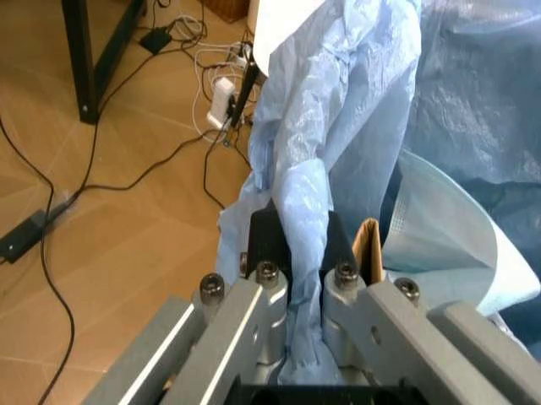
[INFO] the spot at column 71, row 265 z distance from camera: 807 millimeters
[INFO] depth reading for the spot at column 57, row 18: 1263 millimeters
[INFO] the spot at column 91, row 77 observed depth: 960 millimeters
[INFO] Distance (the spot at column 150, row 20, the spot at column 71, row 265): 1137 millimeters
